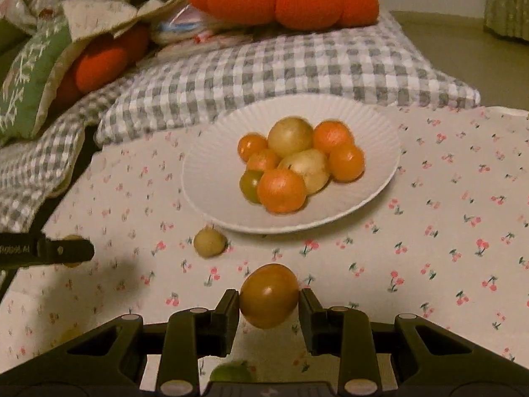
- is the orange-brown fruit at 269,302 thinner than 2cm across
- No.
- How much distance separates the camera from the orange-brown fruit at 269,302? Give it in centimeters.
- 13.6cm.
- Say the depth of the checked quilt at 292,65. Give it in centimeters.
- 40.1cm.
